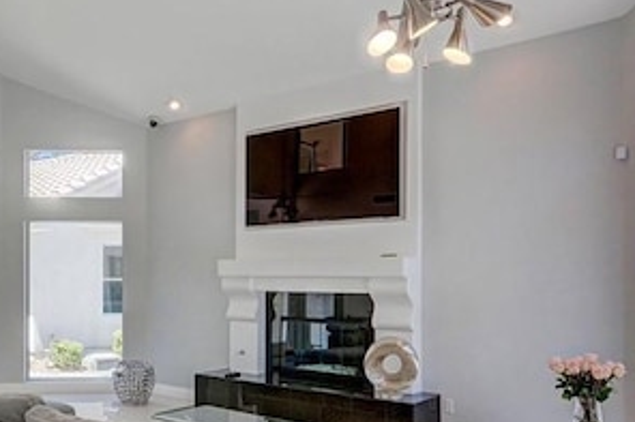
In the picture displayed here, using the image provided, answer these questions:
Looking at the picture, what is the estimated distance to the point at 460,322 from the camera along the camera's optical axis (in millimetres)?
5587

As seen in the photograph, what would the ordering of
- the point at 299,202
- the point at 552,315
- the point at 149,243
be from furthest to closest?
1. the point at 149,243
2. the point at 299,202
3. the point at 552,315

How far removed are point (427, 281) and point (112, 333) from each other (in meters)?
3.81

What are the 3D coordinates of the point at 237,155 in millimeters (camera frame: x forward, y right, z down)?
(6728, -880, -572)

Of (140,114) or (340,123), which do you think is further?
(140,114)

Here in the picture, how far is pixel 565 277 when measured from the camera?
523cm

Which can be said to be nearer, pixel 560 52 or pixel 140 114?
pixel 560 52

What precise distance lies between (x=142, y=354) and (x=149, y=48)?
139 inches

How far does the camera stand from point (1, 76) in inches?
275

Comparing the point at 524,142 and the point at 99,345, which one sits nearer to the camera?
the point at 524,142

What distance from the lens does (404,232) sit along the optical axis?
570 centimetres

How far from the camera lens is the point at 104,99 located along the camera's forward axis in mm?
7032

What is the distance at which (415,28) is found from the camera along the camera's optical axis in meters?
2.84

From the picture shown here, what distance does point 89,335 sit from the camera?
7.19 m

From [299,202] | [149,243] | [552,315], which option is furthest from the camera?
[149,243]

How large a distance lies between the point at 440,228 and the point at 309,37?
77.0 inches

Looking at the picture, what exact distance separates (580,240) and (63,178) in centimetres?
536

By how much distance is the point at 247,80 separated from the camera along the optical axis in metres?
6.31

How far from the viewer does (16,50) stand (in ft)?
21.1

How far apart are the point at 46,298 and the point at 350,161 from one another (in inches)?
155

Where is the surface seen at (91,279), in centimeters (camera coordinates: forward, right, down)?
(727, -274, 83)

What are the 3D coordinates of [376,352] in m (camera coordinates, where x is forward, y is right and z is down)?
(5.43, 0.46, 1.20)

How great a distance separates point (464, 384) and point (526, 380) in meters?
0.48
